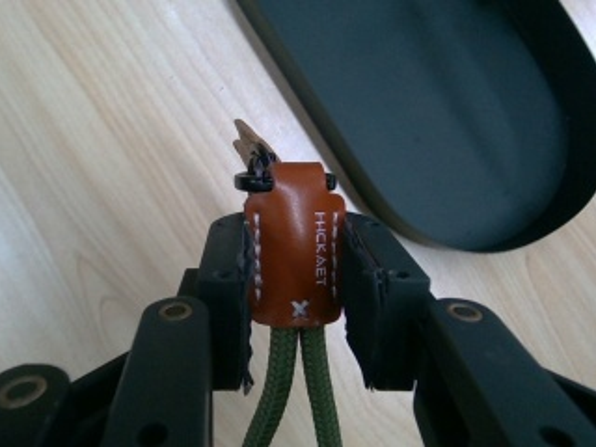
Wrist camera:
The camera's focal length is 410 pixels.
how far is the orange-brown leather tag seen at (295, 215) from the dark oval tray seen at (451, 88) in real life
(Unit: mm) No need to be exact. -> Straight line: 216 millimeters.
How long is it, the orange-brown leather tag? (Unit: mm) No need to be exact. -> About 39 millimeters.
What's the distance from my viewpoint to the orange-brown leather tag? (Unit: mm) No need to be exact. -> 95 millimeters, roughly.
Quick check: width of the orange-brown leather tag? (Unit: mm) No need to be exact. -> Around 20 millimeters, I'd say.
